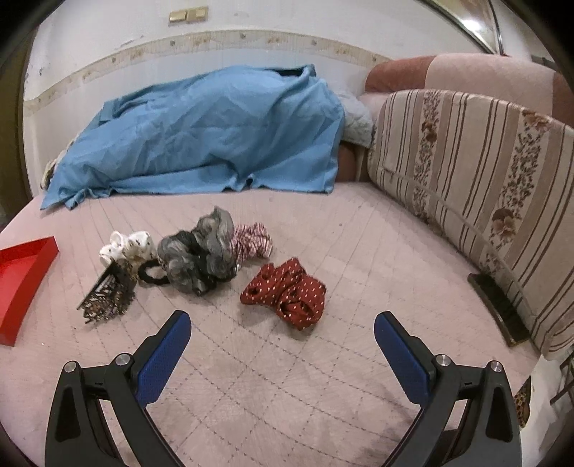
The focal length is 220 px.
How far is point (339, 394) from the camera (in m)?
0.155
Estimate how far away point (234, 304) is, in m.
0.241
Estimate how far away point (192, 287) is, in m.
0.238
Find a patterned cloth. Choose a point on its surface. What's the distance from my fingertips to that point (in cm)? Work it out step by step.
Where the fingertips would meet: pixel (284, 308), depth ≈ 12.9 cm
Patterned cloth: pixel (296, 295), depth ≈ 21.9 cm
Ahead = object depth − fingertip depth = 21.9 − 12.9 = 9.0 cm
Right of the fingertips ≈ 1.2 cm
Down from the fingertips ≈ 1.2 cm
Straight-line distance = √(ahead² + right² + down²) = √(9.0² + 1.2² + 1.2²) = 9.2 cm
